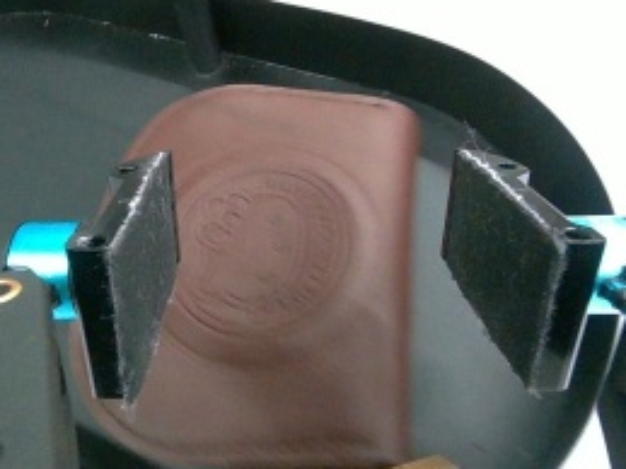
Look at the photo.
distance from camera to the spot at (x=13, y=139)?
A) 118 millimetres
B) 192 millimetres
B)
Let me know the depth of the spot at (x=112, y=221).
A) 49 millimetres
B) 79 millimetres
B)
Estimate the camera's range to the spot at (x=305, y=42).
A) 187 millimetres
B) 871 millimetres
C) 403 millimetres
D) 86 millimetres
A)
